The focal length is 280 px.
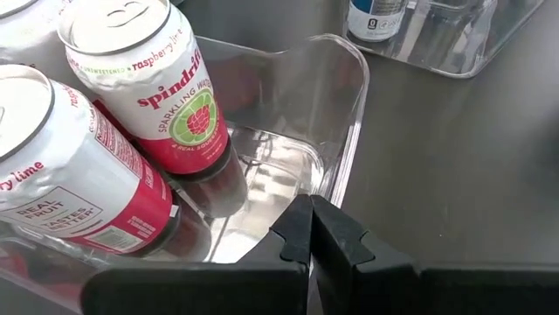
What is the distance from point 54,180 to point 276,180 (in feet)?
0.486

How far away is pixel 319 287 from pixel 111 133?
0.407ft

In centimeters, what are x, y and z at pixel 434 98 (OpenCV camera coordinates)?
(14.8, -6.0, 27.3)

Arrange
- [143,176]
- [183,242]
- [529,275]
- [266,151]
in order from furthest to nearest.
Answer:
[266,151]
[183,242]
[143,176]
[529,275]

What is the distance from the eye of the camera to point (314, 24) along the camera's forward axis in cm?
32.1

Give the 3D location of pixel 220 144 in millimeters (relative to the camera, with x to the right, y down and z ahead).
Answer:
(-46, -11, 212)

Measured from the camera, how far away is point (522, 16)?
0.321 meters

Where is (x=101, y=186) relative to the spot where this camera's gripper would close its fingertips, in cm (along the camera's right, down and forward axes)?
(-9.8, -0.6, 2.7)

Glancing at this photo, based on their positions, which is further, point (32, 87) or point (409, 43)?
point (409, 43)

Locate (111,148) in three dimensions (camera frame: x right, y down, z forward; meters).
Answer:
(-0.085, -0.006, 0.139)

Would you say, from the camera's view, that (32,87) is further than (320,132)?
No

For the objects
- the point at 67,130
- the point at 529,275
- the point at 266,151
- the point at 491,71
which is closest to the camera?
the point at 529,275

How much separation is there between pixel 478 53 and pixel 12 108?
1.245ft

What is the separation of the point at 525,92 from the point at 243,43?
0.290 meters

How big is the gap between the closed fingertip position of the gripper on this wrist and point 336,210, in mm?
22

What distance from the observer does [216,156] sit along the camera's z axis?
8.38 inches

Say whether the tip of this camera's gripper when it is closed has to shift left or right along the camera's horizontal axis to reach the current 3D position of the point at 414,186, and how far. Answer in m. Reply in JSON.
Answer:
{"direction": "right", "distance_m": 0.098}

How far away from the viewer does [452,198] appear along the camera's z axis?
227 mm

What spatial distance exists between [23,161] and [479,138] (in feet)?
1.024

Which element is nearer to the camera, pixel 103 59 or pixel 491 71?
pixel 103 59

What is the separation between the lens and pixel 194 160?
0.200 m

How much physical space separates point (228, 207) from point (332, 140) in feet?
0.328

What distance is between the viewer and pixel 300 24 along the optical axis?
320 millimetres

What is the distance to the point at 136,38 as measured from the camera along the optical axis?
13.1cm

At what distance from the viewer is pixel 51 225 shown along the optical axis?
0.423ft

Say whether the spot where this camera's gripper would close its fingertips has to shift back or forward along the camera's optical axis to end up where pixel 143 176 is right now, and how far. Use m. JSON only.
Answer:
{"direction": "forward", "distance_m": 0.058}

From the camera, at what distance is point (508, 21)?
1.039 ft
